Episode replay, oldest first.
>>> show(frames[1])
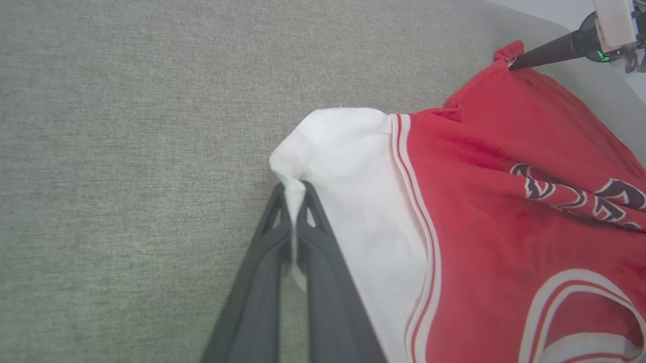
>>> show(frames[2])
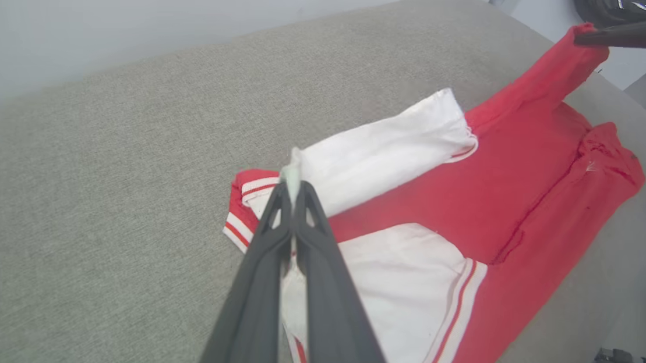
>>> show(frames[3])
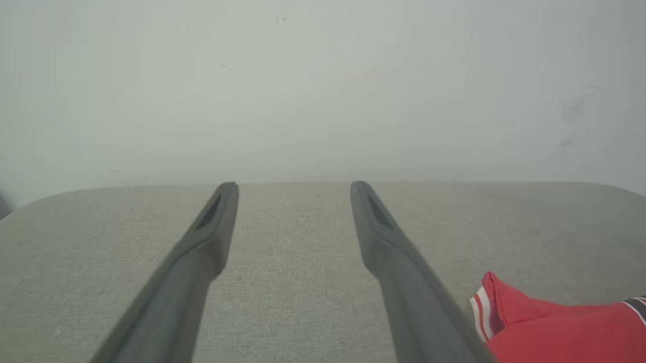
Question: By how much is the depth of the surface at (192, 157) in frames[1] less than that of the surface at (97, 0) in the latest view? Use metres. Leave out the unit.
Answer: 0.294

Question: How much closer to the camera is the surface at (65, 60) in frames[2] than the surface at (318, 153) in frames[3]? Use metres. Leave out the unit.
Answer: 0.245

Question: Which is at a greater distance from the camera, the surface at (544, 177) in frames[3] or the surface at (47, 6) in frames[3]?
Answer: surface at (544, 177) in frames[3]

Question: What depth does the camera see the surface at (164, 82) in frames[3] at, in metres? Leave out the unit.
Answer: 0.533

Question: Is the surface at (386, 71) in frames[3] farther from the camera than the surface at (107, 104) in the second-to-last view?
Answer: Yes.

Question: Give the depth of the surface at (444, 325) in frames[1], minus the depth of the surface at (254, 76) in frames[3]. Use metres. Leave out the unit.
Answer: -0.386

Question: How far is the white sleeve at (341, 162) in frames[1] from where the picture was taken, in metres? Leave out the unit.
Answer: 0.177

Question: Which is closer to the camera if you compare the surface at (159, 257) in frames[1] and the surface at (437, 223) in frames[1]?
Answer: surface at (159, 257) in frames[1]

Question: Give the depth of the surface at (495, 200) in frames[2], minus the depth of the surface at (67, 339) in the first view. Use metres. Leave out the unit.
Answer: 0.167

